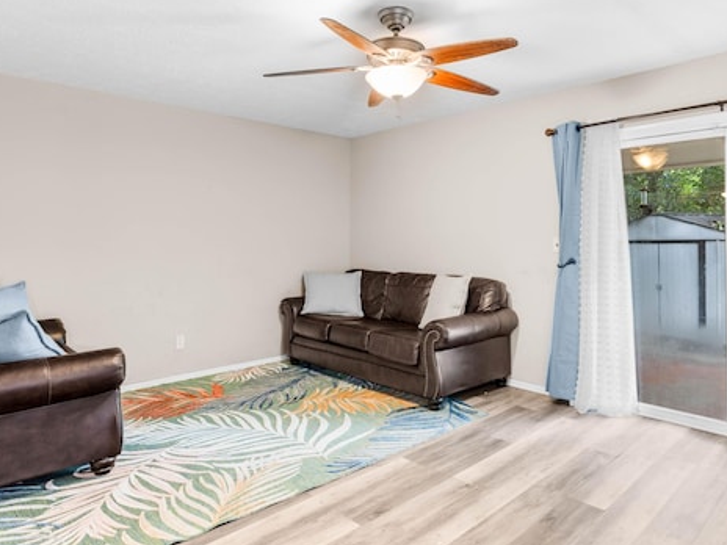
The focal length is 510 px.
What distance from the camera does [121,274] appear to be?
4421 mm

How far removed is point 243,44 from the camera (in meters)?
3.09

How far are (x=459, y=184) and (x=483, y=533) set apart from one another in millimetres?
3172

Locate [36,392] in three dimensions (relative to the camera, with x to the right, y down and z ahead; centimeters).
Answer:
(-153, 56, 262)

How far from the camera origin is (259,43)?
305 centimetres

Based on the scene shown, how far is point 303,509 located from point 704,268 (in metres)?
2.91

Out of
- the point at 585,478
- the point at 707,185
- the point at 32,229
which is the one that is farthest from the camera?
the point at 32,229

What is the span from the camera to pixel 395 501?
2.48m

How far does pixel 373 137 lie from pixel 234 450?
11.9 feet

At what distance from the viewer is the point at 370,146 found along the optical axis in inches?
222

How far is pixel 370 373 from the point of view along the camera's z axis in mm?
4284

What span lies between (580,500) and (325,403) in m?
2.07

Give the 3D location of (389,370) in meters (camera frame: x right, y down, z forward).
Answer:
(0.22, 0.78, 4.11)

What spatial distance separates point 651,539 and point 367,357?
2557mm

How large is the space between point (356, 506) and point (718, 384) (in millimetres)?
2528

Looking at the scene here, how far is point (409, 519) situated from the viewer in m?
2.32

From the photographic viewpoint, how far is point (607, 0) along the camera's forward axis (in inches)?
93.5

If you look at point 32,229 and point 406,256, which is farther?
point 406,256

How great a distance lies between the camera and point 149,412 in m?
3.89

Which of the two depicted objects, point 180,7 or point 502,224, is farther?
point 502,224

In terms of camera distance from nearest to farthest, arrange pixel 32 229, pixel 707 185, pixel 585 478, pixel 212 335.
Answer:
pixel 585 478 < pixel 707 185 < pixel 32 229 < pixel 212 335

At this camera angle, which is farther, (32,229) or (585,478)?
(32,229)

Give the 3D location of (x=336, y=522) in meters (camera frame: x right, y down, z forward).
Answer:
(-0.11, 1.10, 2.33)
